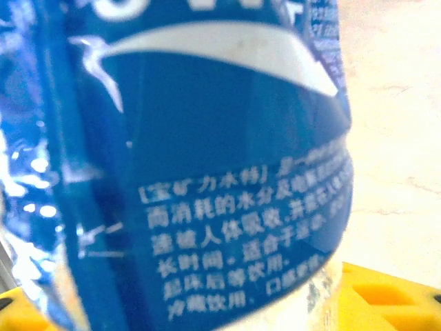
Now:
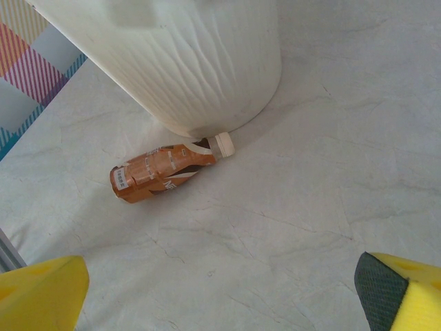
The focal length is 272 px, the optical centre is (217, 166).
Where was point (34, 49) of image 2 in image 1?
out of view
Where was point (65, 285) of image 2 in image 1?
on the gripper
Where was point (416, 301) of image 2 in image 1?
on the gripper
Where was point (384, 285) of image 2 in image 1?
on the gripper
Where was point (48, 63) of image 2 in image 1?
out of view
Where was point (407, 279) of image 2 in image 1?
on the gripper
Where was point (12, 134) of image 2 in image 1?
out of view
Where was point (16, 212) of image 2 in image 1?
out of view
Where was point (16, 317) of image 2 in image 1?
on the gripper
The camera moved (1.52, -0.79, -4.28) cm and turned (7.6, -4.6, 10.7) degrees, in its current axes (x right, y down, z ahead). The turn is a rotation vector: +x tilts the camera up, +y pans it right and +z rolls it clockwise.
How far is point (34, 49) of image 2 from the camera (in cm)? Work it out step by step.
Same point in image 1: out of view, so can't triangulate
Estimated depth ≈ 57.4 cm
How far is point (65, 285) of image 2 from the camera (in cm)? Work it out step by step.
Same point in image 1: it moves with the camera, so can't triangulate
Estimated depth ≈ 8.1 cm
